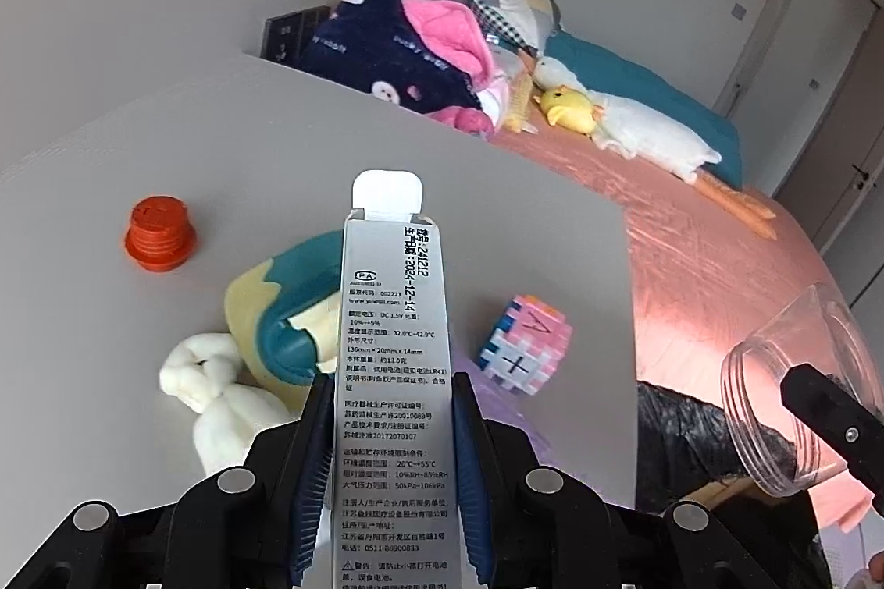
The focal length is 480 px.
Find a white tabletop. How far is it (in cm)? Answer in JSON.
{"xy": [1, 269], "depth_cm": 22.3}
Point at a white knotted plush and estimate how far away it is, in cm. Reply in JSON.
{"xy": [215, 391], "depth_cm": 19.4}
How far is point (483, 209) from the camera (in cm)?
40.1
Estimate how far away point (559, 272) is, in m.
0.37
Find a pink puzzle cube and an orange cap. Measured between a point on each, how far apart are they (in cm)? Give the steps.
Pink puzzle cube: at (525, 342), depth ≈ 24.7 cm
Orange cap: at (158, 234), depth ≈ 24.1 cm
Offset in the image plane ≈ 20.6 cm
Depth offset = 24.7 - 24.1 = 0.6 cm
Straight-line distance = sqrt(offset in the image plane^2 + depth offset^2) = sqrt(20.6^2 + 0.6^2) = 20.6 cm
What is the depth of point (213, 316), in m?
0.25
